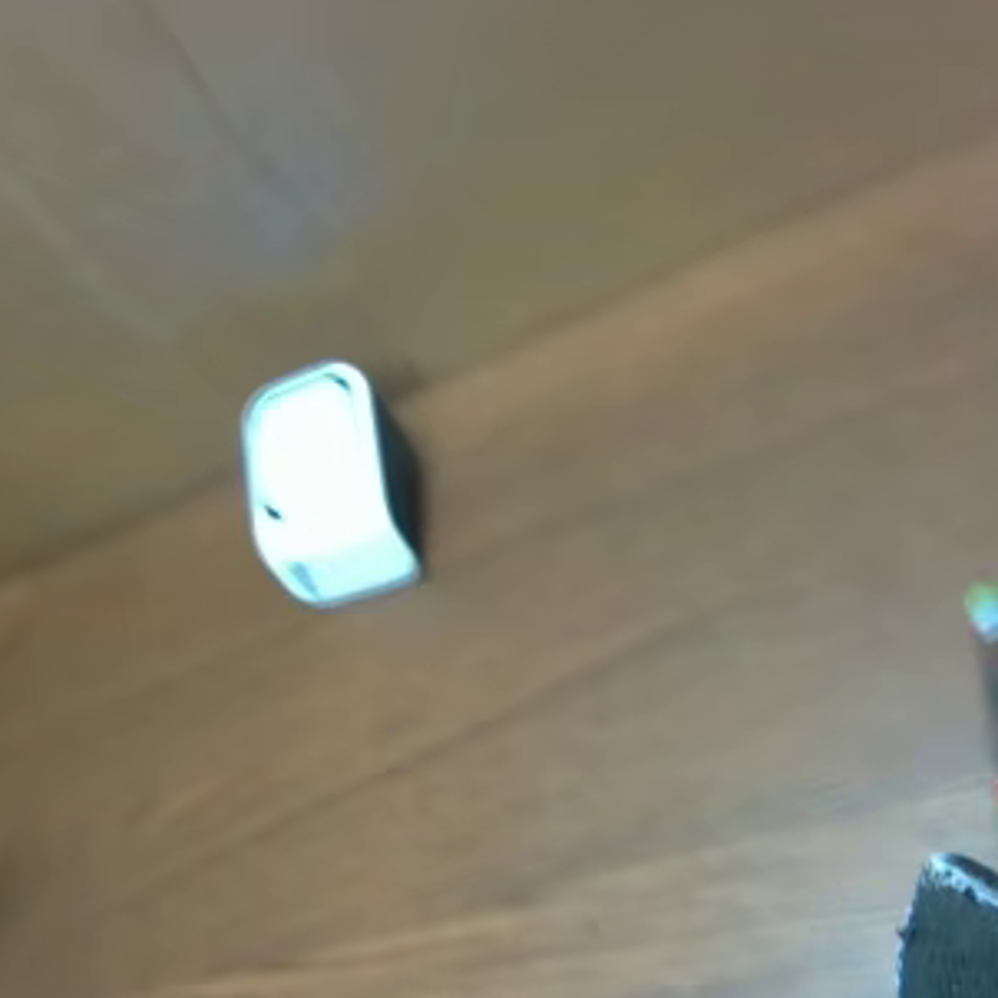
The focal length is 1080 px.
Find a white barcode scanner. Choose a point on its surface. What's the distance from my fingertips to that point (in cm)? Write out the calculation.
Where the fingertips would meet: at (375, 910), depth ≈ 9.5 cm
White barcode scanner: at (325, 451), depth ≈ 65.5 cm
Ahead = object depth − fingertip depth = 65.5 − 9.5 = 56.0 cm
Right of the fingertips ≈ -3.1 cm
Down from the fingertips ≈ -7.5 cm
Straight-line distance = √(ahead² + right² + down²) = √(56.0² + (-3.1)² + (-7.5)²) = 56.6 cm
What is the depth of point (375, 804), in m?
0.58
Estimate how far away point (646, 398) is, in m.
0.65
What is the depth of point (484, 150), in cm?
63.3
